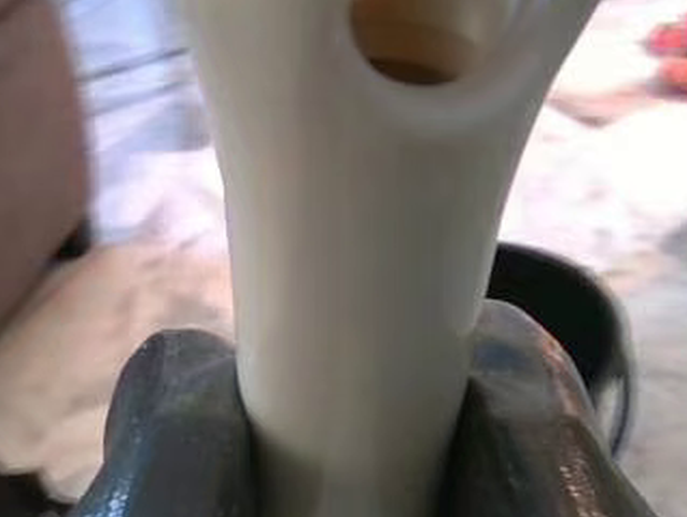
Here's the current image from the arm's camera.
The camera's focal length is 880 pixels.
How far away does the spot at pixel (x=276, y=330) sit from the point where this was shot?
A. 3 inches
B. 5 inches
C. 2 inches
A
Checking: how far is the spot at pixel (x=341, y=339) from my camera right now?
A. 2 inches
B. 3 inches
C. 6 inches
D. 4 inches
B
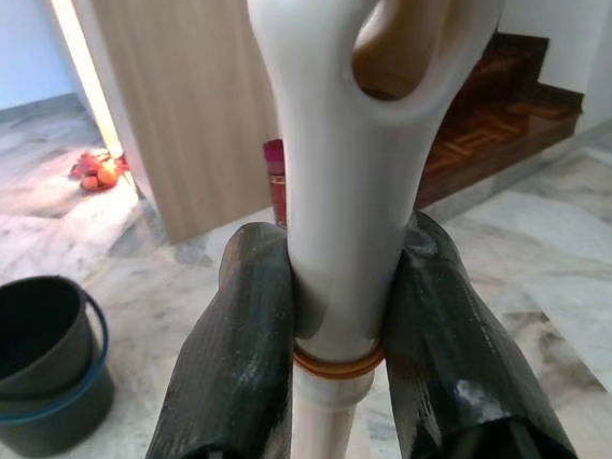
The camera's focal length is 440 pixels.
How far away does the spot at pixel (x=557, y=329) sit from the point where this was shot?
A. 9 inches
B. 19 inches
C. 88 inches
D. 40 inches
D
Checking: how far is the spot at pixel (x=322, y=275) from my camera right now?
A. 2 inches
B. 1 inch
C. 3 inches
D. 5 inches
C
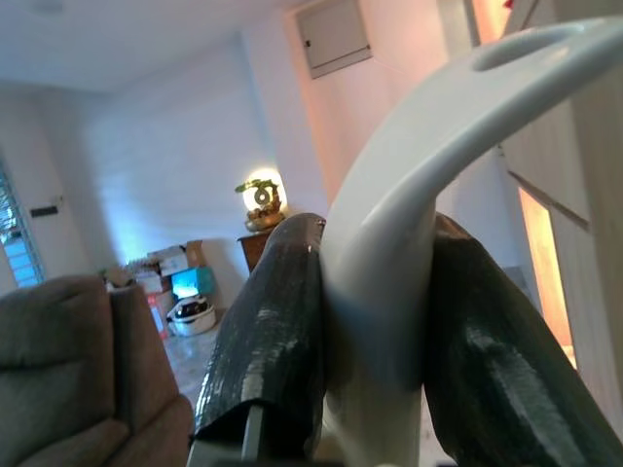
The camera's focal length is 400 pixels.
How far away does the spot at pixel (x=568, y=190) sit from the point where this was shot?
A. 19 inches
B. 35 inches
B
Checking: how far is the spot at pixel (x=406, y=398) from my camera right now? No need to be exact.
3 inches
